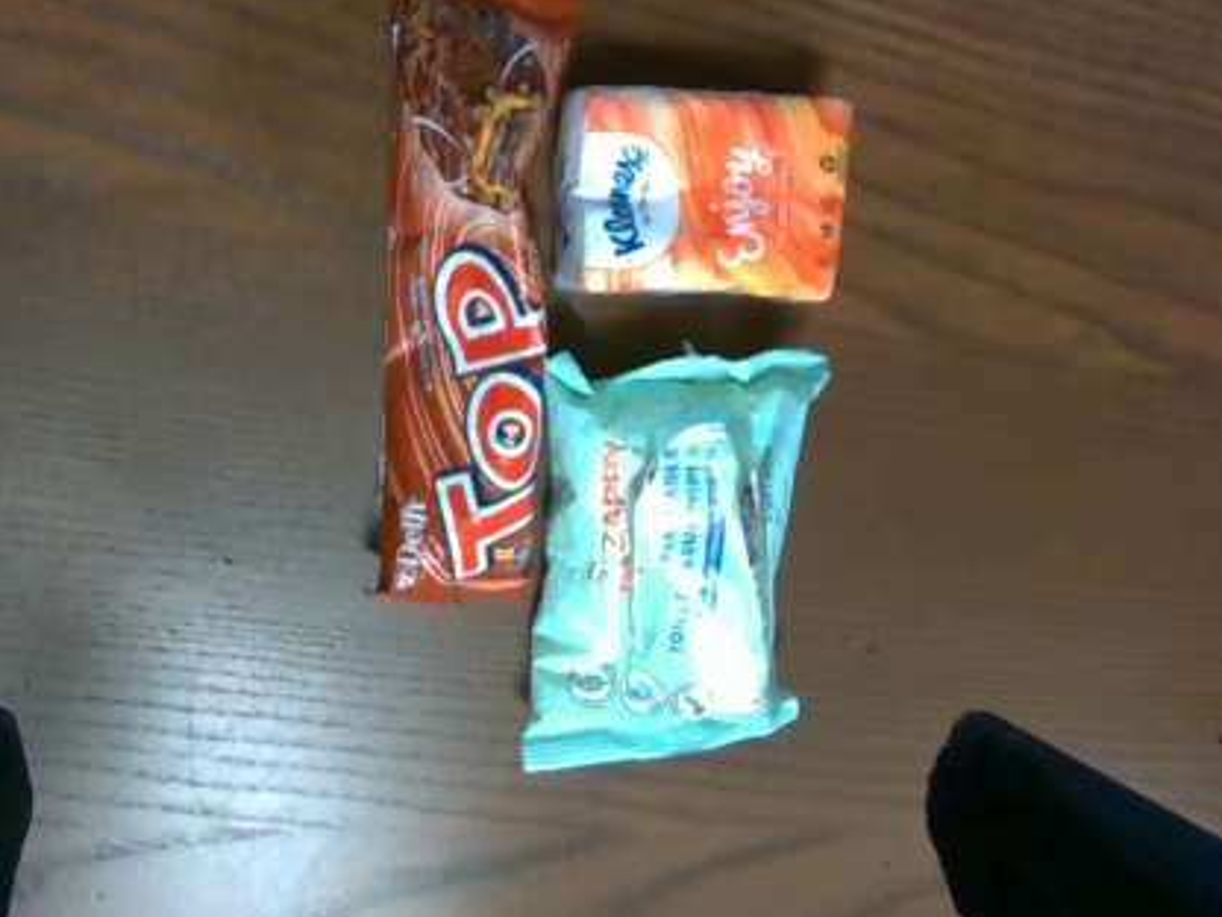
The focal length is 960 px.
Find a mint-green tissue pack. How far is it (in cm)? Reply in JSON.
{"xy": [674, 436], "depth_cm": 25.5}
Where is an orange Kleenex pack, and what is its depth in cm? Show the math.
Position in the image: (697, 171)
Edges: (560, 186), (844, 200)
Size in pixels = sqrt((844 - 560)^2 + (200 - 186)^2) = 284 px
Real size: about 7.5 cm
Distance from the camera = focal length * real size / size in pixels = 960 * 7.5 / 284 = 25.4 cm
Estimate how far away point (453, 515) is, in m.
0.257
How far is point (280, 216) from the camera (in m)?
0.251
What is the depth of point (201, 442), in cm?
26.2
